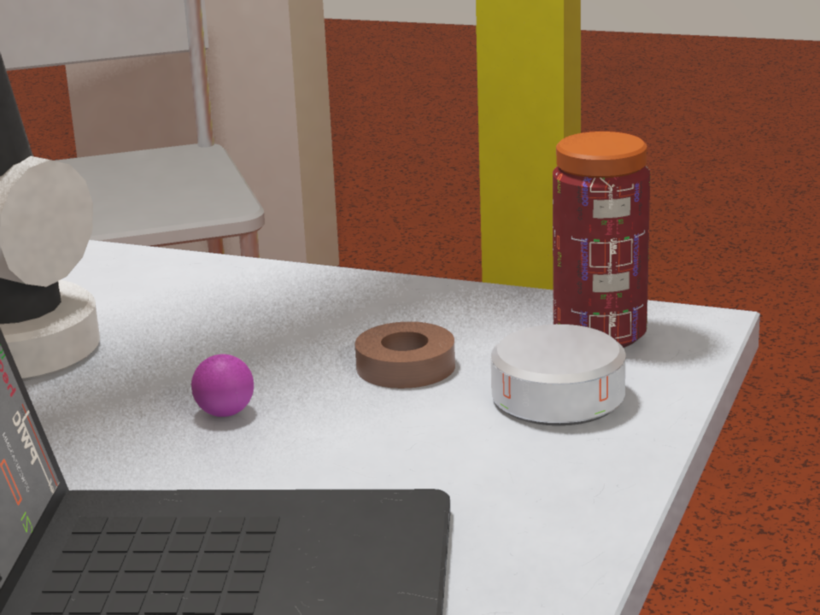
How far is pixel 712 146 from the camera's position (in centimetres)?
406.6

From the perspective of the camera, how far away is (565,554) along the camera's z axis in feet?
2.678

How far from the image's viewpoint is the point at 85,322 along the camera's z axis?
106.5 cm

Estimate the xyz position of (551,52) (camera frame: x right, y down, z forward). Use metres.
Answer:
(0.273, -0.493, 2.985)

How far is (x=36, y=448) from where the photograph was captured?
85.0 cm

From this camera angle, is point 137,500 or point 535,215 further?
point 535,215

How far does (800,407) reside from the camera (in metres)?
2.651

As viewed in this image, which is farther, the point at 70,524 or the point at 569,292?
the point at 569,292

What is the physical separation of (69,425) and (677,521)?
0.385m

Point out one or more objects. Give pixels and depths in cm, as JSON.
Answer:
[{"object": "ball", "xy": [222, 385], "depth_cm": 96.0}, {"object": "can", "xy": [558, 374], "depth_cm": 94.0}]

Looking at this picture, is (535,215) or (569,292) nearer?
(569,292)

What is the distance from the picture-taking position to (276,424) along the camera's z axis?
0.971 metres

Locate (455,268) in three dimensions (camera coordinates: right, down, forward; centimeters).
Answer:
(9.8, -8.4, 332.4)

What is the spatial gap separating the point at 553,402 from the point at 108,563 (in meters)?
0.292

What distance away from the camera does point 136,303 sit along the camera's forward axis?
1166 millimetres

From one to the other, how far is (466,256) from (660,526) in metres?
2.556

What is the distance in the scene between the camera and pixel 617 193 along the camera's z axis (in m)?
1.004

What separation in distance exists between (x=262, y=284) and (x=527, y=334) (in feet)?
0.898
